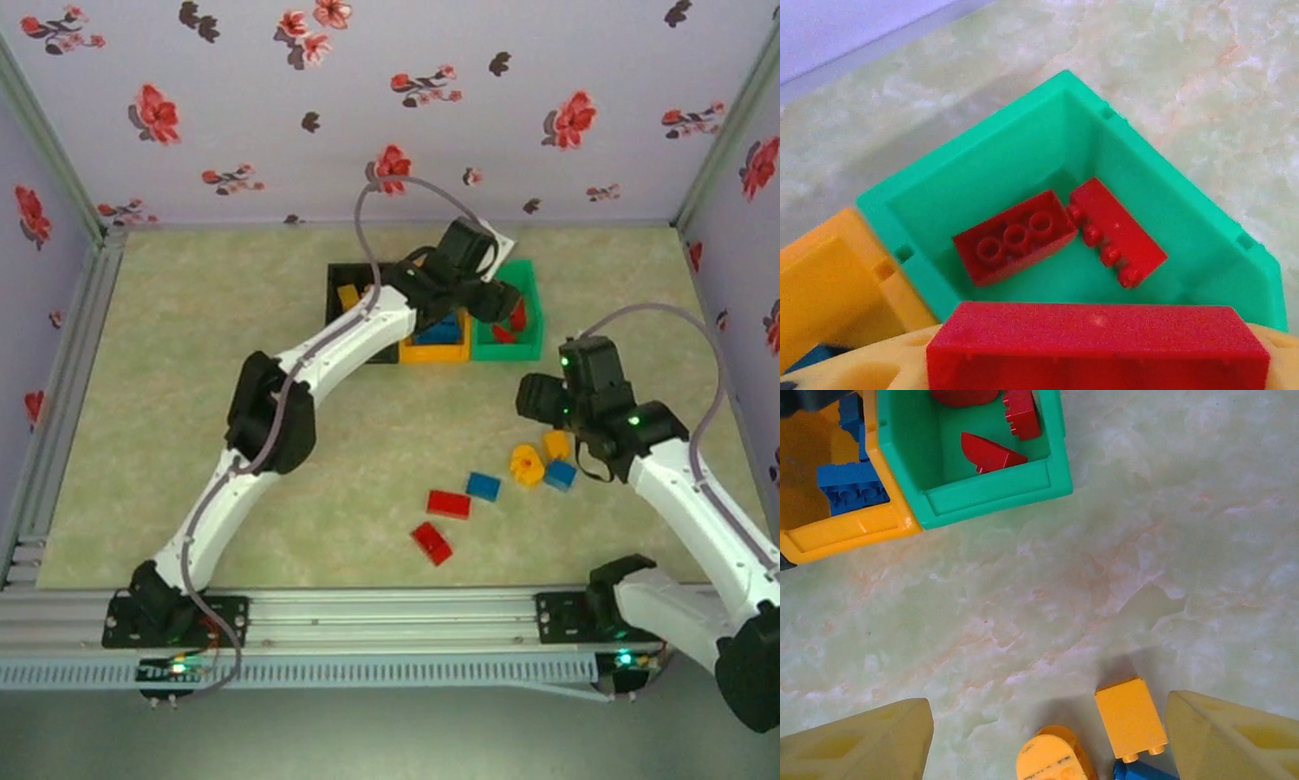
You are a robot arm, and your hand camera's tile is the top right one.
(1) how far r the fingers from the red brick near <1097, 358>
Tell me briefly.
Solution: Straight-line range from the fingertips to the red brick near <1097, 358>: 31 millimeters.
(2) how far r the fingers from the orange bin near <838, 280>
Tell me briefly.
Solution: Straight-line range from the fingertips to the orange bin near <838, 280>: 142 millimeters.
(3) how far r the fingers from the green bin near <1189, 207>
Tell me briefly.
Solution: Straight-line range from the fingertips to the green bin near <1189, 207>: 96 millimeters.
